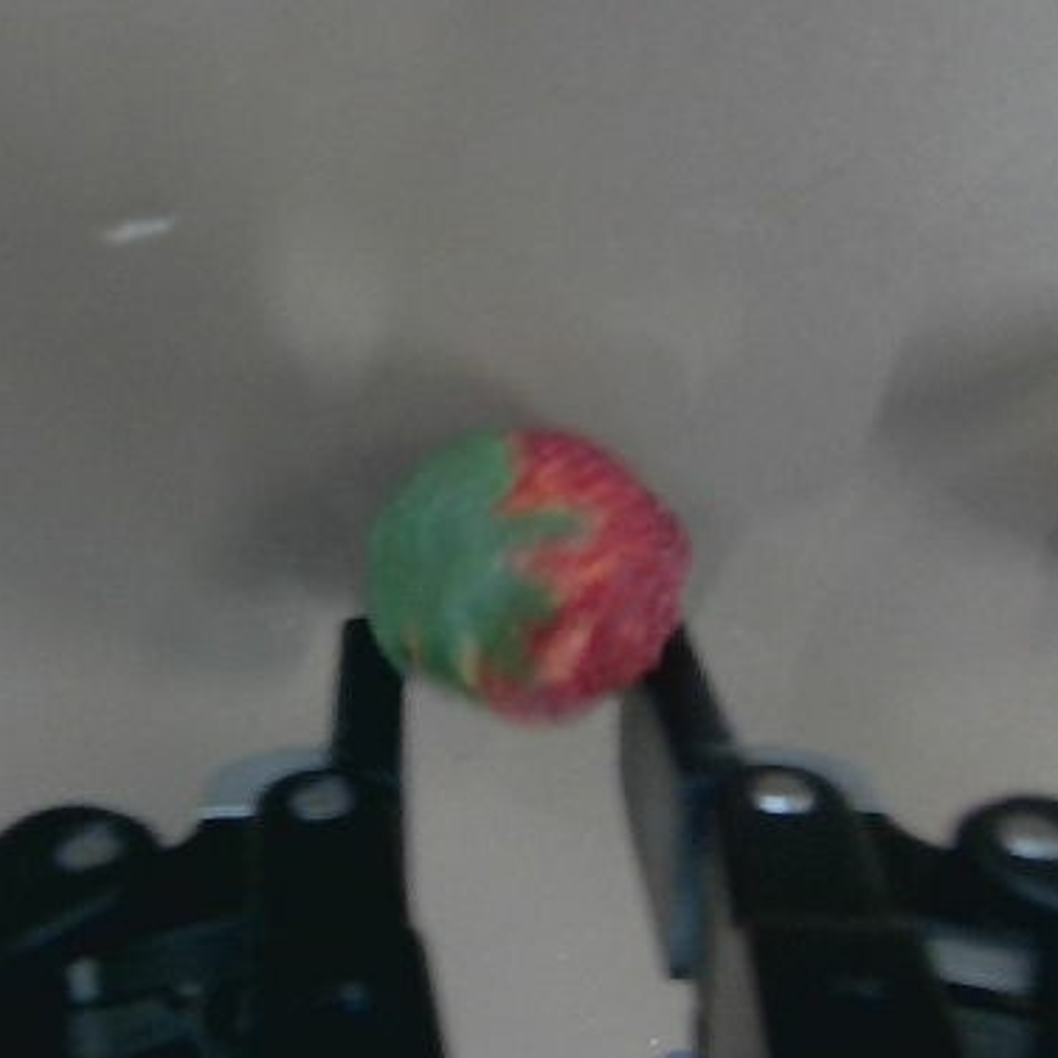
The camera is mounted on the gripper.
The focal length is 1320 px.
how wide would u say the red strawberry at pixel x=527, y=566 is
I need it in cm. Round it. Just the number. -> 3
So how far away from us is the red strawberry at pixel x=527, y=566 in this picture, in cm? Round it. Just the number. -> 12
